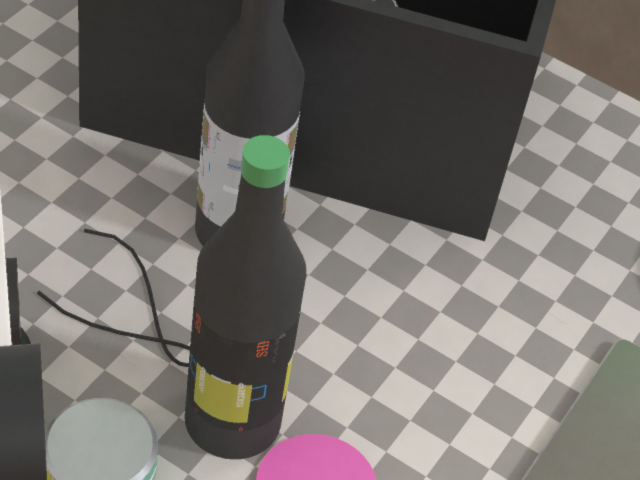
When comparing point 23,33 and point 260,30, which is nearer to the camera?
point 260,30

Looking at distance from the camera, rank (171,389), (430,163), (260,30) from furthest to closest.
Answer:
(430,163), (171,389), (260,30)

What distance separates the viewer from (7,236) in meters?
1.273

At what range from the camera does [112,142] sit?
53.45 inches

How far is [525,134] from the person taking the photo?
1.425 m

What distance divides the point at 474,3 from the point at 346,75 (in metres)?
0.274

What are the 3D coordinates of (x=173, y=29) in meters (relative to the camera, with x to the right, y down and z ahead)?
(-0.121, -0.174, 1.248)

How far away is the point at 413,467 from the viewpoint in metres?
1.169

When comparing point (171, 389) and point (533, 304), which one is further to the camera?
point (533, 304)

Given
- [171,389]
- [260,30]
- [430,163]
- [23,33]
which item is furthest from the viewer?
[23,33]

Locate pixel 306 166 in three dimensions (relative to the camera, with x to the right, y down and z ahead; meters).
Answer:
(-0.012, -0.065, 1.323)

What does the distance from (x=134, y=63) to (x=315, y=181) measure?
0.189 metres

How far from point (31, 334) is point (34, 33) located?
0.358 metres

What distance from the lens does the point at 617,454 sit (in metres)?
1.185

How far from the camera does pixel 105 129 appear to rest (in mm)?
1359

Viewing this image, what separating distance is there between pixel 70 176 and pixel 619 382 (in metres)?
0.504

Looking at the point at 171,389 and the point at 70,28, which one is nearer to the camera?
the point at 171,389

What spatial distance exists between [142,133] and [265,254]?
1.269 ft

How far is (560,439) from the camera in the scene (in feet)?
3.897

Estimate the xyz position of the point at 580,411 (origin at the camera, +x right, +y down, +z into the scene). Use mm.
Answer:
(209, 137, 1208)

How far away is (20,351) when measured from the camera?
630 mm

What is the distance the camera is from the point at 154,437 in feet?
3.678

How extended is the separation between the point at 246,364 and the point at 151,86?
340 mm
